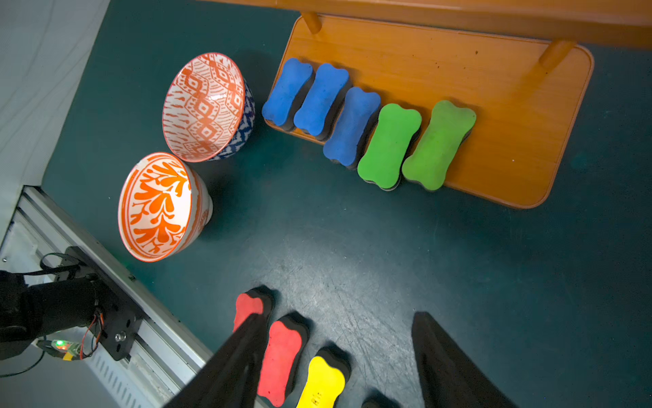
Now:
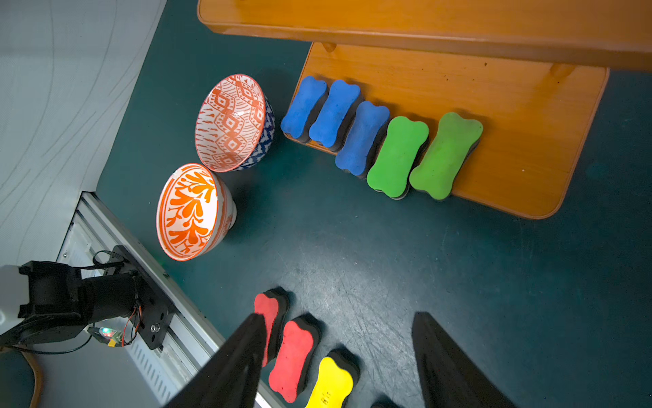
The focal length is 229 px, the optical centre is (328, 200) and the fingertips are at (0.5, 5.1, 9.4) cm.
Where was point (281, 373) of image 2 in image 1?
[268, 377]
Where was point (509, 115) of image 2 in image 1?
[500, 105]
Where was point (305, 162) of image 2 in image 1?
[289, 151]
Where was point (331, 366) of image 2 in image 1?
[322, 365]
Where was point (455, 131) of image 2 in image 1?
[448, 120]
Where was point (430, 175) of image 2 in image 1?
[423, 166]
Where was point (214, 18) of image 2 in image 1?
out of view
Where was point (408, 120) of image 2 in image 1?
[400, 108]
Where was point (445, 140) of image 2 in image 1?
[438, 129]
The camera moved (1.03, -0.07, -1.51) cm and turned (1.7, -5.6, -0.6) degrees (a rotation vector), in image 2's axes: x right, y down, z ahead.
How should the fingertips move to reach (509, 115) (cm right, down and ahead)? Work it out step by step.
Match in image 1: (500, 105)
Lens distortion: small
With the camera's turn undone = (500, 105) rotated by (-1.7, 5.6, 0.6) degrees = (536, 107)
Parallax in x = 536 − 509 = 27 px
Pixels from centre = 536 − 328 = 208 px
Depth = (focal length × move right − pixels from centre × move ahead) ÷ parallax = (229 × 1.03 − 208 × (-1.51)) ÷ 27 = (235.87 − (-314.08)) ÷ 27 = 549.95 ÷ 27 = 20.4 cm
Right of the camera ≈ 16.1 cm
Down from the camera ≈ -7.1 cm
Offset = (right, down, depth) − fingertips = (16.1, -7.1, 20.4) − (0.5, 5.1, 9.4) = (15.6, -12.2, 11.0) cm
If I closed now, would that point be between the fingertips? no
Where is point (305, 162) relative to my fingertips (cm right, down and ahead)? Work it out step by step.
Match in image 1: (289, 151)
Lens distortion: small
With the camera's turn undone = (289, 151) rotated by (-1.7, 5.6, 0.6) degrees = (312, 158)
Parallax in x = 312 − 305 = 7 px, too small to triangulate
Estimated depth ≈ 29.6 cm
Right of the camera ≈ -3.0 cm
Down from the camera ≈ -4.7 cm
Offset = (right, down, depth) − fingertips = (-3.0, -4.7, 29.6) − (0.5, 5.1, 9.4) = (-3.5, -9.8, 20.2) cm
If I closed now, would that point be between the fingertips? no
